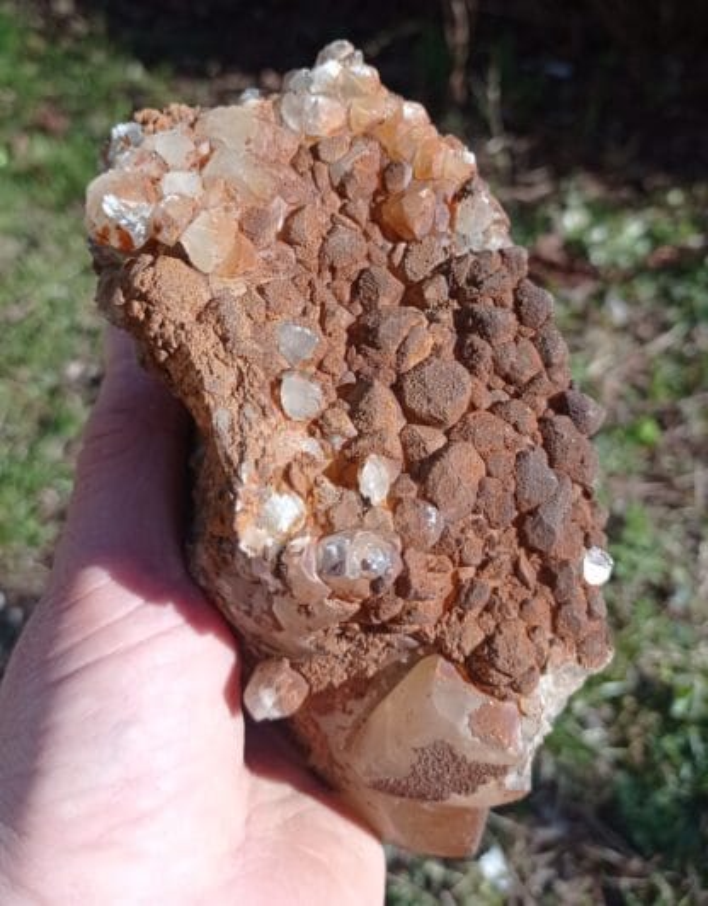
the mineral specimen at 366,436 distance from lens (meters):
0.368
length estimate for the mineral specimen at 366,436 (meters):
0.155
